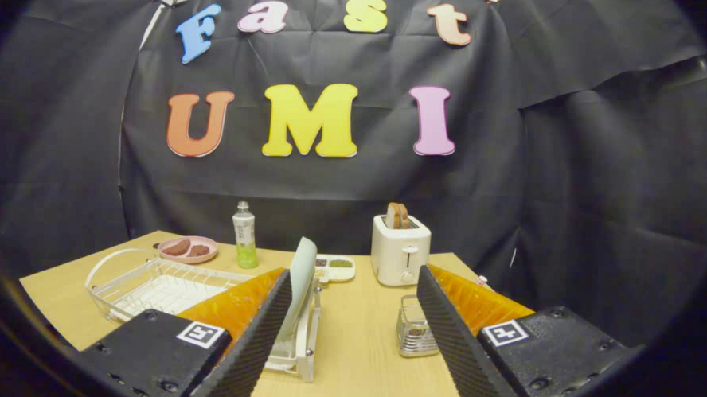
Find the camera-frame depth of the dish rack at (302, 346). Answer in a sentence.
The dish rack at (302, 346) sits 26.5 cm from the camera.
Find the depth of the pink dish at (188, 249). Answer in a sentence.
The pink dish at (188, 249) sits 68.9 cm from the camera.
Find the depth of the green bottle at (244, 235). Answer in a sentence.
The green bottle at (244, 235) sits 65.4 cm from the camera.
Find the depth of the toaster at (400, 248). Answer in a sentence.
The toaster at (400, 248) sits 58.2 cm from the camera.
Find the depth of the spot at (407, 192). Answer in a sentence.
The spot at (407, 192) sits 94.3 cm from the camera.
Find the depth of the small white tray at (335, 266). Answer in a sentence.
The small white tray at (335, 266) sits 71.9 cm from the camera.
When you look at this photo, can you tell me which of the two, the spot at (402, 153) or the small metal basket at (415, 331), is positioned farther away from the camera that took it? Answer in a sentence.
In terms of distance to the camera, between the spot at (402, 153) and the small metal basket at (415, 331) the larger belongs to the spot at (402, 153).
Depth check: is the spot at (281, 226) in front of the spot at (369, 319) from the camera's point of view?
Nope.
